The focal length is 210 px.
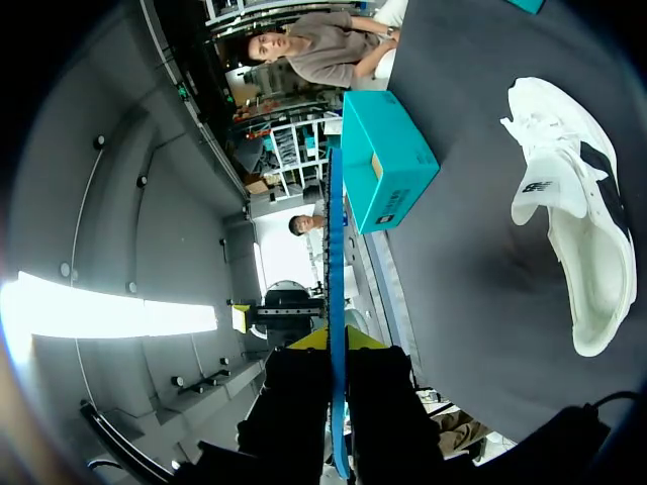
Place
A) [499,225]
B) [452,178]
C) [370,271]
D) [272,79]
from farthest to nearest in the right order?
1. [272,79]
2. [370,271]
3. [452,178]
4. [499,225]

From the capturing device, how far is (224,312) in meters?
4.049

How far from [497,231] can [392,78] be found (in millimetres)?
487

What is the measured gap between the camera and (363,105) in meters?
0.444

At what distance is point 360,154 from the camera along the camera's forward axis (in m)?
0.747

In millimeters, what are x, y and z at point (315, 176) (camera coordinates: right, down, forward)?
(-536, -1653, 4646)

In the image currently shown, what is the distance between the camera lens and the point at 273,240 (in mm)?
4913

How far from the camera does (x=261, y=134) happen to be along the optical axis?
9.301ft

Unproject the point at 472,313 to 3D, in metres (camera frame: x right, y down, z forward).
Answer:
(0.296, 0.145, 0.390)

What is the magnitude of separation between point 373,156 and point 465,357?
75.1cm

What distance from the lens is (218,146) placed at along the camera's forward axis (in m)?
3.217

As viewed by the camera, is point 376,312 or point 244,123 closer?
point 376,312

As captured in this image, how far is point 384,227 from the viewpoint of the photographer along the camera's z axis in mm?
723

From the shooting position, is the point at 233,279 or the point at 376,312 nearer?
the point at 376,312

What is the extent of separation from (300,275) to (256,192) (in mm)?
2295

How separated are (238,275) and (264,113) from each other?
3.633 meters

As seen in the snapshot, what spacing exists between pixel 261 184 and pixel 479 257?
488.6 centimetres

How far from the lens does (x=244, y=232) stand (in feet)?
16.159

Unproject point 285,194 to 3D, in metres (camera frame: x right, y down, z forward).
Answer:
(-1.328, -1.338, 5.020)

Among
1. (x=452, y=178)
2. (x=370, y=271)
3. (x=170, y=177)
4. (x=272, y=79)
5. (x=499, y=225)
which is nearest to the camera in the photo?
(x=499, y=225)

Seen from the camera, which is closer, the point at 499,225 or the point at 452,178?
the point at 499,225

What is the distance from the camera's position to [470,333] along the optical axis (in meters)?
0.401

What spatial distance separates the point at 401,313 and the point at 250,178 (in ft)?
15.246
